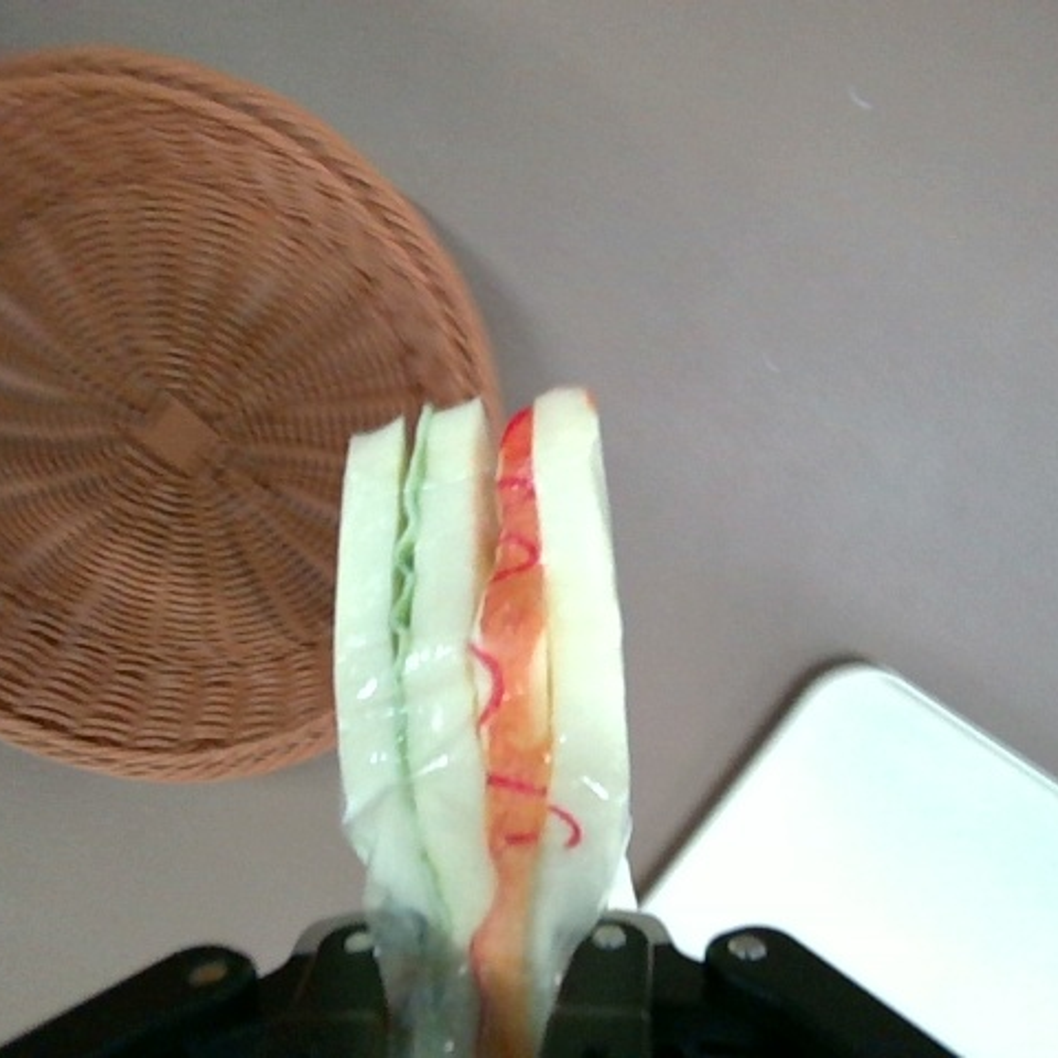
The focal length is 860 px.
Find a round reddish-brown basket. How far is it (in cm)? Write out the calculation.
Pixel: (166, 287)
Opposite edges: (197, 67), (197, 779)
Size in pixels = 779 − 67 = 712 px
Real size ≈ 28.9 cm
Distance = focal length × real size ÷ size in pixels = 860 × 28.9 ÷ 712 = 34.9 cm
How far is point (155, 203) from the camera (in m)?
0.358
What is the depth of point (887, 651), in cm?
43.7
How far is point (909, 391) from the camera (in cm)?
40.7
